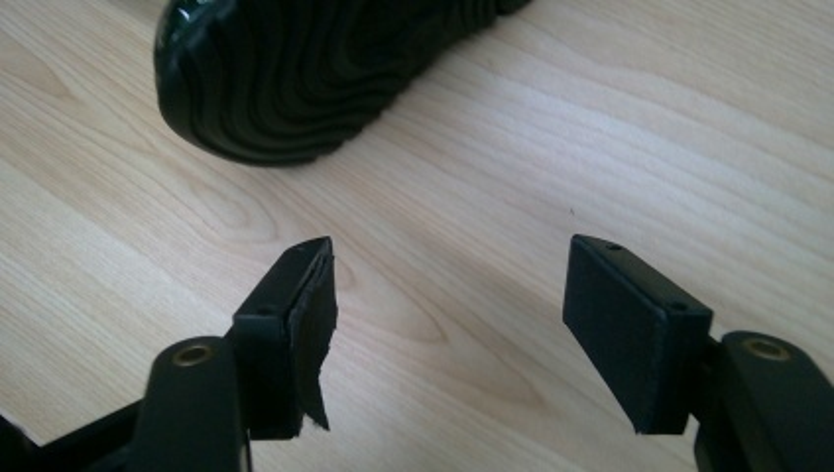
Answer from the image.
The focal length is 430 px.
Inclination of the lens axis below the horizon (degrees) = 80 degrees
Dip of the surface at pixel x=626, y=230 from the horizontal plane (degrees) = 0 degrees
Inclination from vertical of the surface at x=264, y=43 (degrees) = 14 degrees
